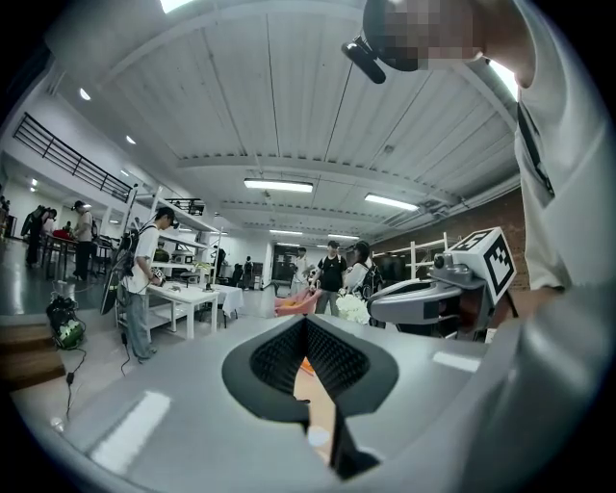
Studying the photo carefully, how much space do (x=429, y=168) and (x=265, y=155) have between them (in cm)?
285.5

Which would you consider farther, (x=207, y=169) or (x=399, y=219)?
(x=399, y=219)

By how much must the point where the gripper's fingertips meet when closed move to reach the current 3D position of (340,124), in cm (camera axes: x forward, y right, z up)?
(140.9, 45.0, 157.5)

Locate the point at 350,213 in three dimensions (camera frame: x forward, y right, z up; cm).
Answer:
(428.9, 142.7, 94.4)

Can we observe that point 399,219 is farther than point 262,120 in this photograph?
Yes

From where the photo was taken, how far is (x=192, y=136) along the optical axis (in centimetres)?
159.9

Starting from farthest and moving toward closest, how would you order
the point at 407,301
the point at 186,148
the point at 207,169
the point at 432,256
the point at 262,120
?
1. the point at 432,256
2. the point at 207,169
3. the point at 186,148
4. the point at 262,120
5. the point at 407,301

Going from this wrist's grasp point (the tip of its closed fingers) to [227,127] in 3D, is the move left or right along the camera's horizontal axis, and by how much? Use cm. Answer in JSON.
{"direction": "left", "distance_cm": 107.0}

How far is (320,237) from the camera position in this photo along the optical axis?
536.1 centimetres

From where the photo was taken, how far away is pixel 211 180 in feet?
9.472

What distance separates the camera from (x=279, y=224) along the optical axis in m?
5.330

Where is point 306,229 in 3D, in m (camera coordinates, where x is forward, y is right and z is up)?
(5.340, 0.084, 0.532)

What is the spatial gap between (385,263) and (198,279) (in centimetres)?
533.6

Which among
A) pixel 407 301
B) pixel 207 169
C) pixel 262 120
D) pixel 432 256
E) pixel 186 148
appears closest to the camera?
pixel 407 301

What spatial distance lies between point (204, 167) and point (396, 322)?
3.022 meters

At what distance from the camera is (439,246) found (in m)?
2.933

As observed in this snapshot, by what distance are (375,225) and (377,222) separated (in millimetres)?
602

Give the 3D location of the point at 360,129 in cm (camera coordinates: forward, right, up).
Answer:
(154.2, 73.4, 149.8)

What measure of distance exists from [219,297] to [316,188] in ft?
9.554

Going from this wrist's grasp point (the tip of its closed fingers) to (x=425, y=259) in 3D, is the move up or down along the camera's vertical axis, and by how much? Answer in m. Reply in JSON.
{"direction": "down", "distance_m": 0.376}

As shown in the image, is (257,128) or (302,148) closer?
(257,128)

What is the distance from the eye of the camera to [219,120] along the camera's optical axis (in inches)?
56.36

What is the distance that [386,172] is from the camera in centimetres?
230.6

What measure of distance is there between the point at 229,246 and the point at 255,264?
1271 millimetres

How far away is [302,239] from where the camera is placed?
5.476m

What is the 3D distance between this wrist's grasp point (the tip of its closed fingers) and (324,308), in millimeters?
2915

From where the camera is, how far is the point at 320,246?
18.070 feet
